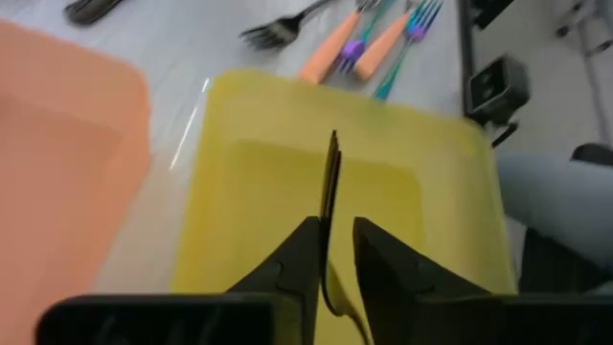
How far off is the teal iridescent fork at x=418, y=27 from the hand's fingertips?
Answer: 30.2 cm
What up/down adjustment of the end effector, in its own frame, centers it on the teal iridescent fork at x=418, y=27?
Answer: 9.2 cm up
